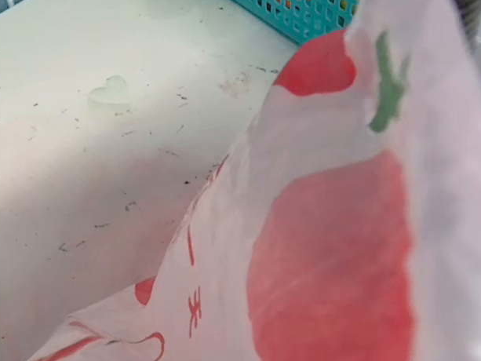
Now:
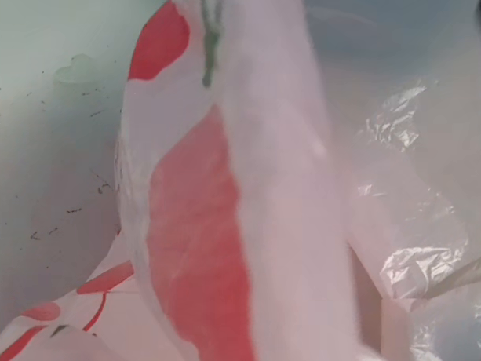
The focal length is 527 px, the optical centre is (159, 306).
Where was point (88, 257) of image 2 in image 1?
[116, 271]
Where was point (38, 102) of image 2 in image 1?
[72, 119]
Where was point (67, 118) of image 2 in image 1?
[98, 136]
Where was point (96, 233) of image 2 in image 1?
[121, 248]
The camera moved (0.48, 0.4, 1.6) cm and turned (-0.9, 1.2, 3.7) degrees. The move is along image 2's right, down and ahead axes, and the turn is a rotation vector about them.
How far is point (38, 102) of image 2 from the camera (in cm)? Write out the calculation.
In image 1: (72, 119)
Lens distortion: small, but non-square pixels can throw off triangulation
Depth: about 39.2 cm
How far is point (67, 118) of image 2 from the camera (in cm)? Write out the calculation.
In image 1: (98, 136)
Lens distortion: small, but non-square pixels can throw off triangulation
Depth: about 38.4 cm
